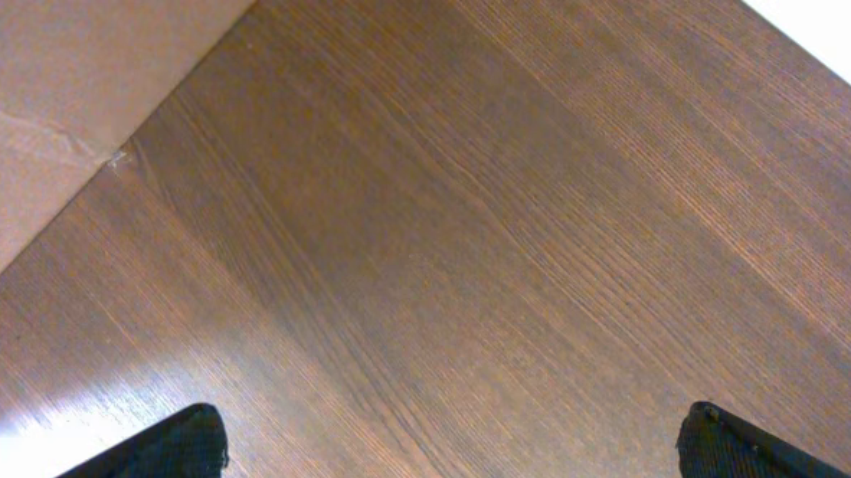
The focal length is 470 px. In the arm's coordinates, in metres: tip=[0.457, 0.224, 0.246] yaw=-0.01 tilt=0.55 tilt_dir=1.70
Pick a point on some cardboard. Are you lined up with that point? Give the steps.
Cardboard: pixel (97, 56)
Where the gripper would land: (486, 336)
Gap right in the picture: about -0.278 m
Gap up in the picture: about 0.198 m
Picture right, in the arm's axes = (cos(yaw), sin(yaw)) = (cos(-0.01), sin(-0.01)) = (1.000, -0.010)
Picture up, in the arm's axes = (-sin(yaw), cos(yaw)) = (0.010, 1.000)
Move = gap right * picture right + gap up * picture up = -0.278 * (1.000, -0.010) + 0.198 * (0.010, 1.000) = (-0.276, 0.201) m
Goal = tip + move = (0.457, 0.224) + (-0.276, 0.201) = (0.181, 0.425) m
Distance to move = sqrt((-0.276)^2 + 0.201^2) = 0.341 m
Lined up (within 0.02 m)? 0.341 >= 0.02, so no
